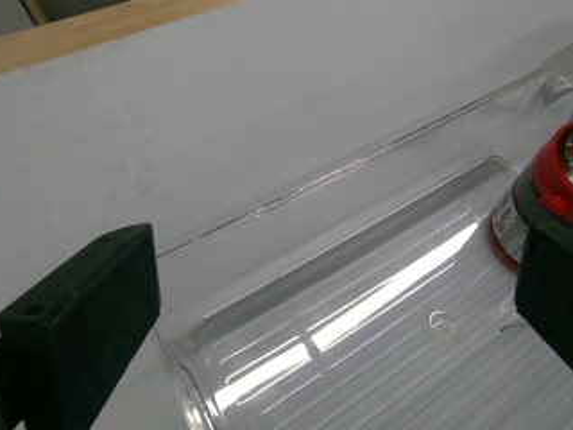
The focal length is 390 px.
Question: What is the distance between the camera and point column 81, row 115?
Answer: 12.3in

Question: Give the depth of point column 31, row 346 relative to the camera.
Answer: 2.4in

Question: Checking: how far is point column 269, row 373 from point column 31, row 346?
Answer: 6.3in

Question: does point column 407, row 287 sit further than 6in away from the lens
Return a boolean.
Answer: true

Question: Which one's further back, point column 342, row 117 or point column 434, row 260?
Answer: point column 342, row 117

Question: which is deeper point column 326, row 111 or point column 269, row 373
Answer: point column 326, row 111

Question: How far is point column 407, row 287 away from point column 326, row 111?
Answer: 6.1in

